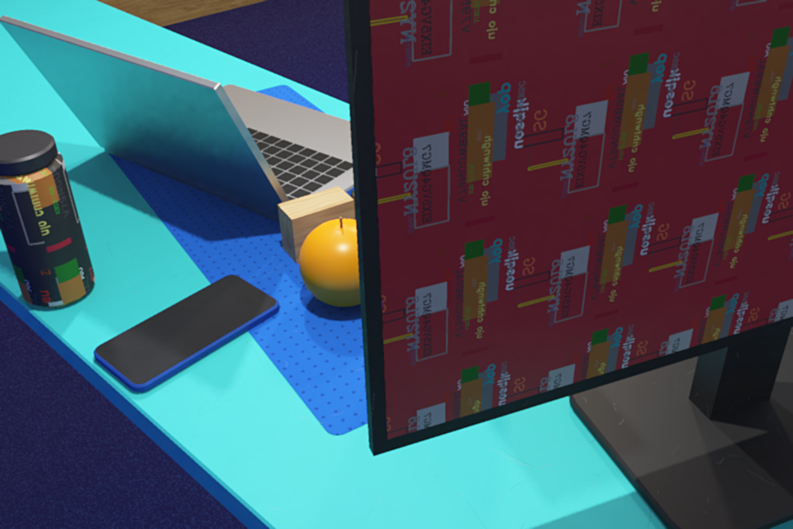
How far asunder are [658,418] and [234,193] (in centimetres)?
48.6

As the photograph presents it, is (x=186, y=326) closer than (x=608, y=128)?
No

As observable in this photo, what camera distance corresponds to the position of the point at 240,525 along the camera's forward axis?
1.61 meters

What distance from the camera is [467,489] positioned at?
0.61m

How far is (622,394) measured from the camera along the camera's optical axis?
66.9cm

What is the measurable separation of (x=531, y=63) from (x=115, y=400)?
0.47m

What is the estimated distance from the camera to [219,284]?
80.1 cm

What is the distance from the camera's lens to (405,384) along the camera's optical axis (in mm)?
491

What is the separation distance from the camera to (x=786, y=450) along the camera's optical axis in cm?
61.8

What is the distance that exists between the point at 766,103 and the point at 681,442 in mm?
262

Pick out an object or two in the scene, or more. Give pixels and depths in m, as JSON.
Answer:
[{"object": "jar", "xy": [41, 221], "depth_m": 0.738}, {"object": "laptop", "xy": [193, 124], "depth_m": 0.817}]

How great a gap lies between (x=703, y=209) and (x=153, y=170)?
67.5 cm

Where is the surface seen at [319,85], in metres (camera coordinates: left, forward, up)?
(0.291, 3.278, 0.674)

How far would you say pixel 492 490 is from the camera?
1.993 feet

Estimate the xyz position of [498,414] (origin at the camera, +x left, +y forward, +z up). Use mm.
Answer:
(-63, 536, -92)

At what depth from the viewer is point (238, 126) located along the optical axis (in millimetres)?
767

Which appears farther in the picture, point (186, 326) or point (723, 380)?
point (186, 326)
